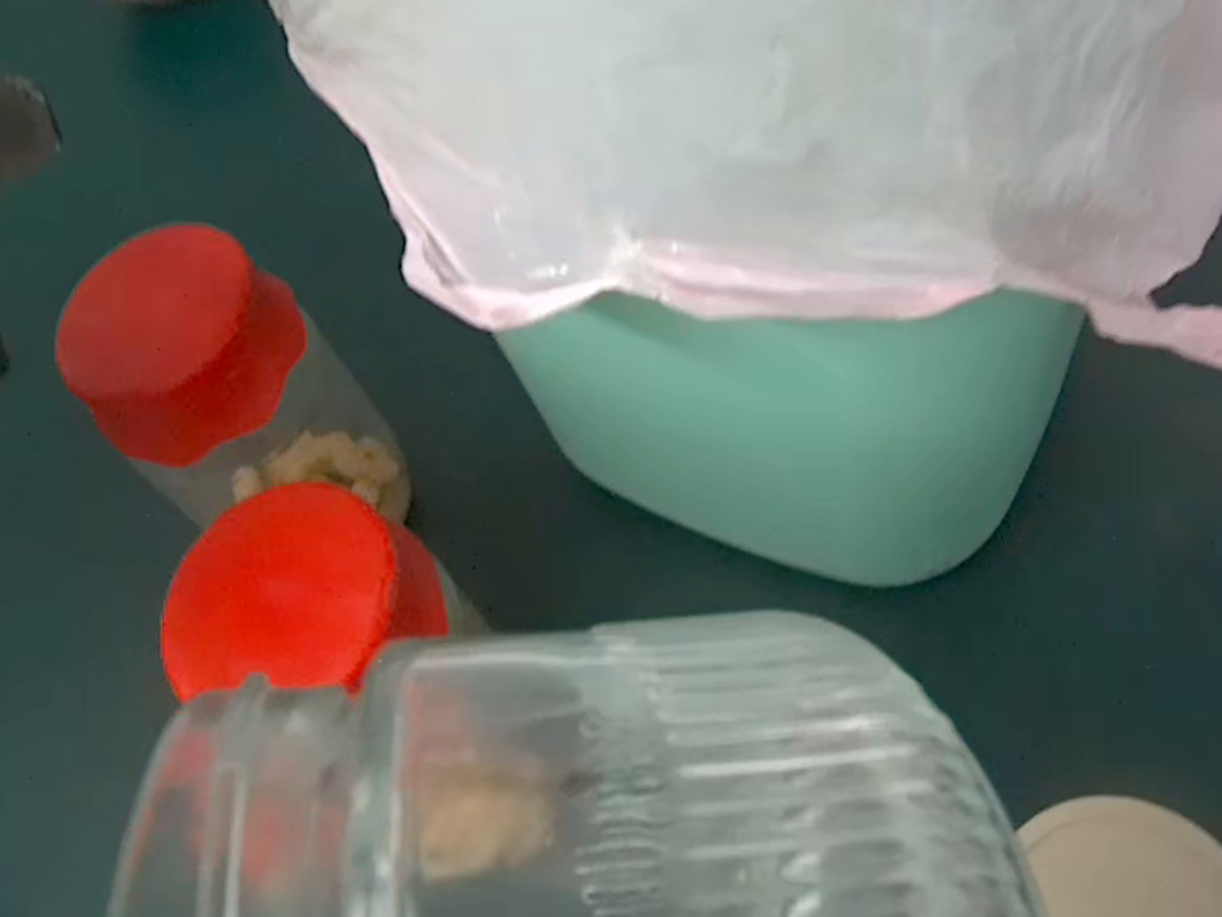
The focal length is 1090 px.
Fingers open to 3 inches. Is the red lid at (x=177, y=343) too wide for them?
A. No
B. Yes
A
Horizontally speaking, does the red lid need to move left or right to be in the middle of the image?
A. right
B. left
A
